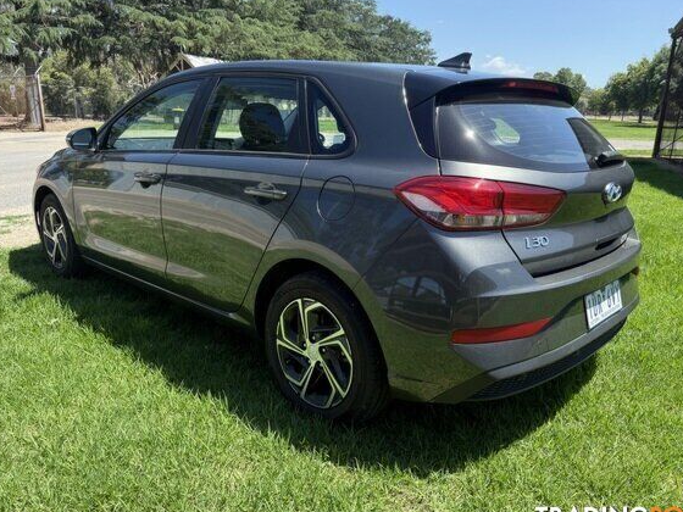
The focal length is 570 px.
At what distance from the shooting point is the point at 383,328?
236 cm

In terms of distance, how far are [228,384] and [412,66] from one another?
1922mm

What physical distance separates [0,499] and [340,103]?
7.17ft

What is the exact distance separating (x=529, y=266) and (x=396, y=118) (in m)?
0.83

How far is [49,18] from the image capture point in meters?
28.7

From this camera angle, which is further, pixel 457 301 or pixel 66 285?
pixel 66 285

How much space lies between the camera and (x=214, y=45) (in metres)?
36.1

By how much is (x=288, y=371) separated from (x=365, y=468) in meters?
0.68

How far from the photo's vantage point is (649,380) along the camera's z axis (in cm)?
317

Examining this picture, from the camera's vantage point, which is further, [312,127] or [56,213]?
[56,213]

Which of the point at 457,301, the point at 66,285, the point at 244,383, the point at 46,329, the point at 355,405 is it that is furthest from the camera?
the point at 66,285

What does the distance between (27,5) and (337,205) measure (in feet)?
101

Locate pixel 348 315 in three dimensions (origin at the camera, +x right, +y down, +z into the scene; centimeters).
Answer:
(3, 26, 248)

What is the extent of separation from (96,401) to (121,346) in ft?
2.29

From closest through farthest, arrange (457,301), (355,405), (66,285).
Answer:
1. (457,301)
2. (355,405)
3. (66,285)

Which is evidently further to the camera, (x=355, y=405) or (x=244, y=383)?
(x=244, y=383)

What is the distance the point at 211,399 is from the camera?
2.93m

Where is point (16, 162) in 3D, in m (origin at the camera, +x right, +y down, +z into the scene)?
(-8.07, -2.32, 14.24)

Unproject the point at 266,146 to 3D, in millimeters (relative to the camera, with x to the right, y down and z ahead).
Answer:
(-389, -566, 2984)

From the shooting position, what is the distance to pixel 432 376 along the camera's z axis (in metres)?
2.32

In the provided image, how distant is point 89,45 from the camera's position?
1223 inches

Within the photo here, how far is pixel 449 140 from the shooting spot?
2340 mm

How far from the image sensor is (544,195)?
2.32 metres
